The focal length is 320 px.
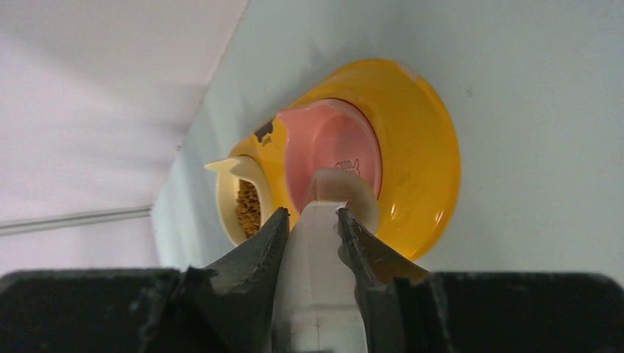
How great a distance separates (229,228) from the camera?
0.460m

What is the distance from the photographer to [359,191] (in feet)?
0.624

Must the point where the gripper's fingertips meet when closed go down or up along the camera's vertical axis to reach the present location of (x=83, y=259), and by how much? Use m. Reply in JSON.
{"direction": "down", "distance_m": 0.224}

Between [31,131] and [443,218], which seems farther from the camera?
[31,131]

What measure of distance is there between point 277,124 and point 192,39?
283 millimetres

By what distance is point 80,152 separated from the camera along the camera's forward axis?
0.685 metres

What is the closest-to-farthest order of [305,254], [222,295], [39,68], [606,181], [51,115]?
1. [222,295]
2. [305,254]
3. [606,181]
4. [39,68]
5. [51,115]

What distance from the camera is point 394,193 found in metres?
0.252

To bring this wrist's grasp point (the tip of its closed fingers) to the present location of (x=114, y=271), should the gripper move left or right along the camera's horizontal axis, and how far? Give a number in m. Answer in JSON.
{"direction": "left", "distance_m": 0.022}

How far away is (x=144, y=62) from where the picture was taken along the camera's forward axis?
0.531 meters

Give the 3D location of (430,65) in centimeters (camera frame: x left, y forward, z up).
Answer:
(-9.7, 26.3, 9.3)

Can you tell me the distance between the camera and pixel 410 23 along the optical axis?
10.82 inches

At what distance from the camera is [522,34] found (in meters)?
0.212

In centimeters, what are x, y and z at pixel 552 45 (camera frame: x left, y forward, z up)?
(-15.1, 19.9, 8.4)

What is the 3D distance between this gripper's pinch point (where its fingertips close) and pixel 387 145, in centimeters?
12.4

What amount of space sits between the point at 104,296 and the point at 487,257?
25.9 cm

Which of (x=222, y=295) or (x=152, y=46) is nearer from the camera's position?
(x=222, y=295)

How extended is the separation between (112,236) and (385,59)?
1.026m

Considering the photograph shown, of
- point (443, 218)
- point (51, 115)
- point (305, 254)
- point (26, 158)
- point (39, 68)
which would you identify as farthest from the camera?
point (26, 158)

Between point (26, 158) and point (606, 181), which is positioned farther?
point (26, 158)

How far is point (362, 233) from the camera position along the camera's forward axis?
10.9 cm

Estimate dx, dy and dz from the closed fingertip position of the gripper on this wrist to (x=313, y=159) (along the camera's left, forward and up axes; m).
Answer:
(0.000, 0.196, 0.036)

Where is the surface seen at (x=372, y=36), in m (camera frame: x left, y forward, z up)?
(-0.056, 0.306, 0.136)

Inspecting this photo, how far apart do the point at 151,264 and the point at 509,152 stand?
1.071 metres

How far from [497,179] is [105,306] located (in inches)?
9.85

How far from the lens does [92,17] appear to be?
0.437m

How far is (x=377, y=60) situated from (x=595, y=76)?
0.540 ft
